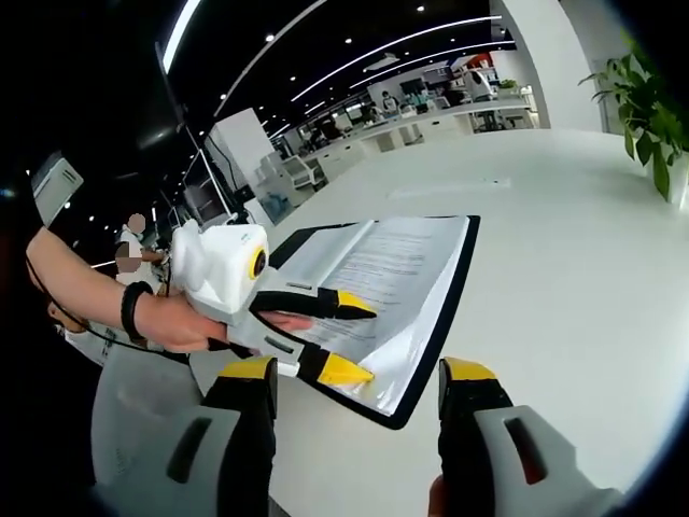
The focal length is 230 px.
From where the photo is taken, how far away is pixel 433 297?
23.4 centimetres

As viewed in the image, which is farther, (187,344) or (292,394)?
(292,394)

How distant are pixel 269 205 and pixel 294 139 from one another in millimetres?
2194

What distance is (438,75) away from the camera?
3.396m

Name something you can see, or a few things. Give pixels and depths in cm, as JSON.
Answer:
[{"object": "folder", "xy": [459, 285], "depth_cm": 23.7}]

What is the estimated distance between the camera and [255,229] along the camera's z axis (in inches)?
6.62

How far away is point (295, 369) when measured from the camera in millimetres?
166

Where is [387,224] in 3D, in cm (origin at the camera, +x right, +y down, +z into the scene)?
(5.9, -6.8, 39.2)

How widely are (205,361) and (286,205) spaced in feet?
13.134

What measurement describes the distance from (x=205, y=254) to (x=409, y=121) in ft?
9.254

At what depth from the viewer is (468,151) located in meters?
0.599

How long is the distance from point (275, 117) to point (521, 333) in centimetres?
608.8

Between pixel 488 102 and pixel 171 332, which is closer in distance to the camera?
pixel 171 332

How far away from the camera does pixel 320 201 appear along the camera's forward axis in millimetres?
787

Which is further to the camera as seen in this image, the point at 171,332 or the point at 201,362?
the point at 201,362

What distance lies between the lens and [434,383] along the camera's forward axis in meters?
0.167

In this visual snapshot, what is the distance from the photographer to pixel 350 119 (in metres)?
4.840

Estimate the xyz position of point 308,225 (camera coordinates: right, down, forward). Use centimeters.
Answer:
(-12.7, -10.6, 62.9)
